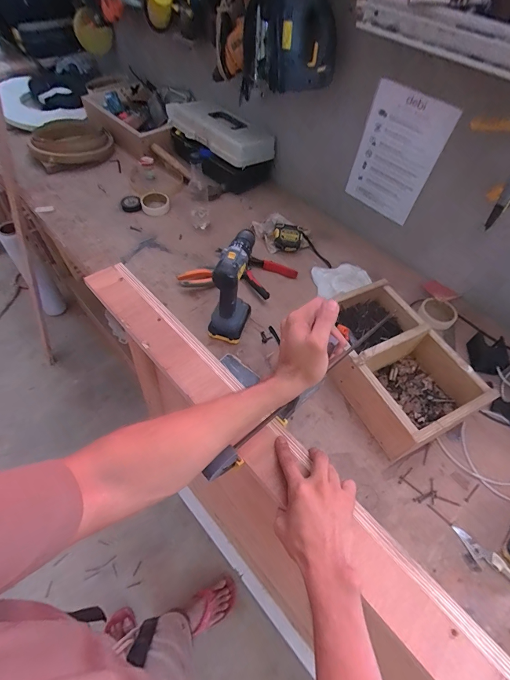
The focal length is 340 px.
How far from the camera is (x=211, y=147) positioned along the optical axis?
111.9cm

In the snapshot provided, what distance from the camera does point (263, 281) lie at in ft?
3.077

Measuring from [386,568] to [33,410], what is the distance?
5.253ft

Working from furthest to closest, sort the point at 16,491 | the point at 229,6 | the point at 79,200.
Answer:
the point at 79,200
the point at 229,6
the point at 16,491

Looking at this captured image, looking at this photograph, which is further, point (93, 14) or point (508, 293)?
point (93, 14)

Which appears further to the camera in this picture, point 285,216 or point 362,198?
point 285,216

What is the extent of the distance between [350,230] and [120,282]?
0.750 m

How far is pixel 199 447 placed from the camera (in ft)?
1.223

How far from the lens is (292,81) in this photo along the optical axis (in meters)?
0.878

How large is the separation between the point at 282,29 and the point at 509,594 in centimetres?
123.6

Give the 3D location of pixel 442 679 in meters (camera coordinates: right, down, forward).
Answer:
(0.199, 0.360, 0.360)

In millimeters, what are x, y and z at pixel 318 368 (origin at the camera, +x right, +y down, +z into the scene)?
(76, 34, 404)

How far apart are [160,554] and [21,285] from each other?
1.451m

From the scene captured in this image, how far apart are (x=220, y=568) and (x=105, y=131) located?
61.41 inches

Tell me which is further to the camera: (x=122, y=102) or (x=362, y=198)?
(x=122, y=102)

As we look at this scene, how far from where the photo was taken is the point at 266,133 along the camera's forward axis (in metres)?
1.036

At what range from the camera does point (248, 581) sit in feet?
3.913

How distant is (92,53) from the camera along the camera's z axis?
136.6 cm

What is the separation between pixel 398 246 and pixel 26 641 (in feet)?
3.591

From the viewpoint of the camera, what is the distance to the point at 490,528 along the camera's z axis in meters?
0.612

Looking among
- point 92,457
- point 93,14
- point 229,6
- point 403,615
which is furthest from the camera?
point 93,14

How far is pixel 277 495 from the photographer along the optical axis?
46.1 cm

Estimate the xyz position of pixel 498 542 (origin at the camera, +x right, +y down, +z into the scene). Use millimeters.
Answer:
(430, 359, 599)
